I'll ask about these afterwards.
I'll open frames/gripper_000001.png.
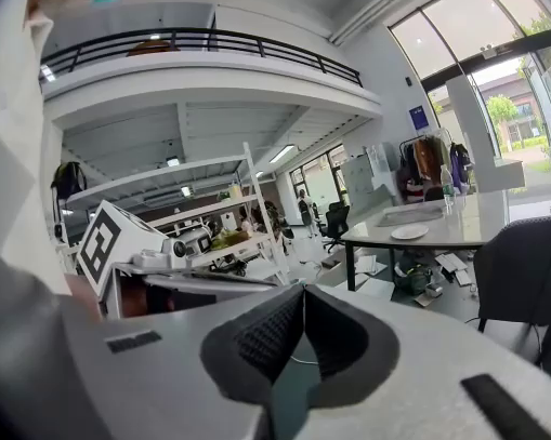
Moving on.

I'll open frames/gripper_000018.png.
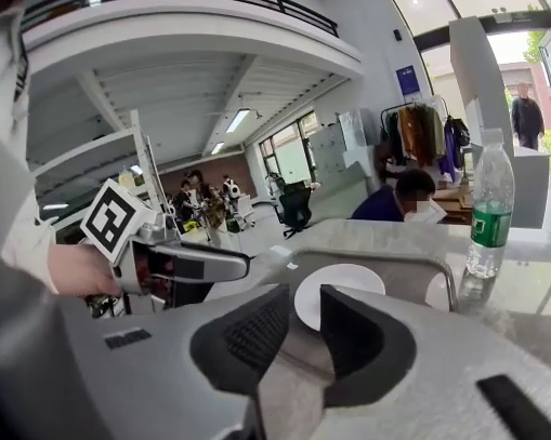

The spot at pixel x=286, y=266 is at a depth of 1.4 ft.
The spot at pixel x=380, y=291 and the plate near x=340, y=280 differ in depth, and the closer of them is the spot at pixel x=380, y=291.
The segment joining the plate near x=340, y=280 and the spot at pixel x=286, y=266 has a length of 0.5 ft.
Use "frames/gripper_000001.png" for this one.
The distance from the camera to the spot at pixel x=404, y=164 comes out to 8.4 ft.
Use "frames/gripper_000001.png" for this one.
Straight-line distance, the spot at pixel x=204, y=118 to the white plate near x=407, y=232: 9.6 ft.
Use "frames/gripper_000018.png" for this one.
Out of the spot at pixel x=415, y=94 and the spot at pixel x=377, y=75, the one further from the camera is the spot at pixel x=377, y=75.
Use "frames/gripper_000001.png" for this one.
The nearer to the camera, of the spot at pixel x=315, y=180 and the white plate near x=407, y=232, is the white plate near x=407, y=232.
